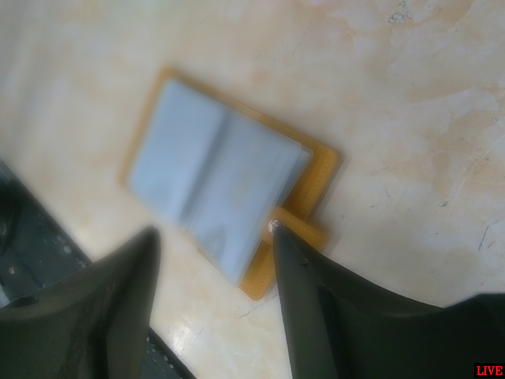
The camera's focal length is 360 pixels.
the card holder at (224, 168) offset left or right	0.2 cm to the right
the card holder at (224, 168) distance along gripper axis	7.8 cm
